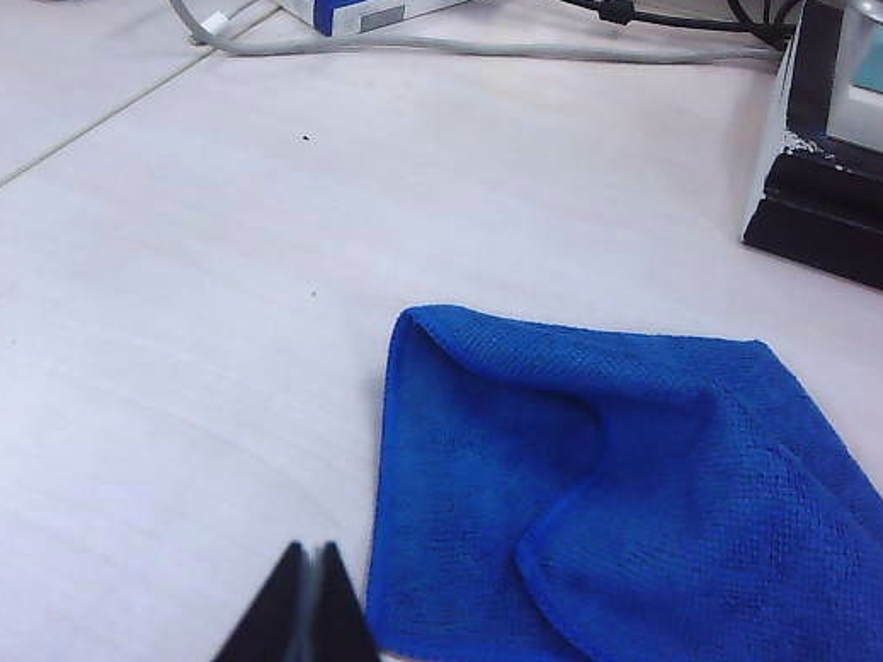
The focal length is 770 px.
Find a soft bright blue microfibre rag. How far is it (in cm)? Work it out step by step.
Location: (598, 496)
Edge pixels: (380, 484), (870, 484)
Apparent size = 870 − 380 = 490 px
Physical size ≈ 15.8 cm
Depth = focal length × physical size / apparent size = 770 × 15.8 / 490 = 24.8 cm
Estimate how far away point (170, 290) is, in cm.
32.1
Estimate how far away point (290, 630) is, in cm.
8.3
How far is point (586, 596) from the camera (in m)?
0.221
